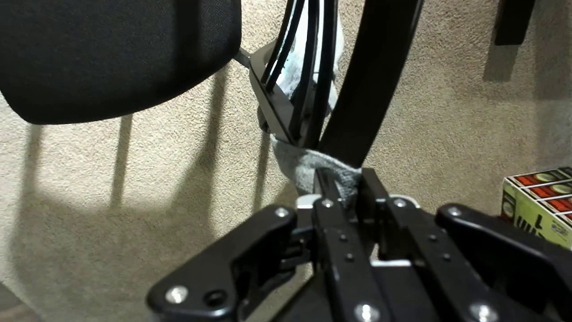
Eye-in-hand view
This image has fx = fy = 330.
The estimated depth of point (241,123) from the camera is 107.5 centimeters.
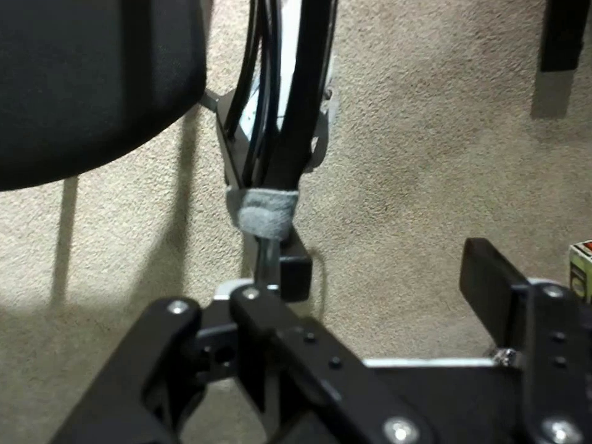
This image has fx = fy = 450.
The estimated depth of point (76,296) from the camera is 123.8 centimeters.
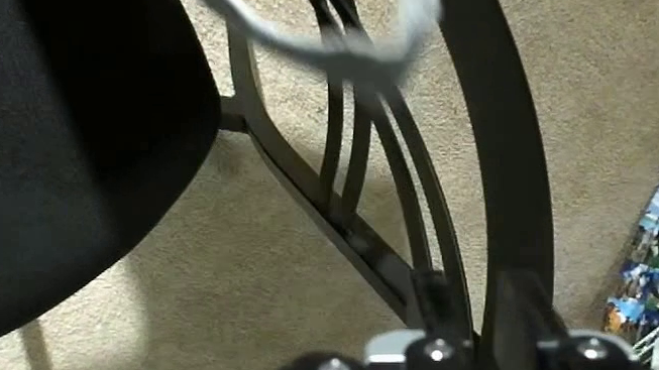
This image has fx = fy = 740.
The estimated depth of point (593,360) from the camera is 12.2 centimeters.
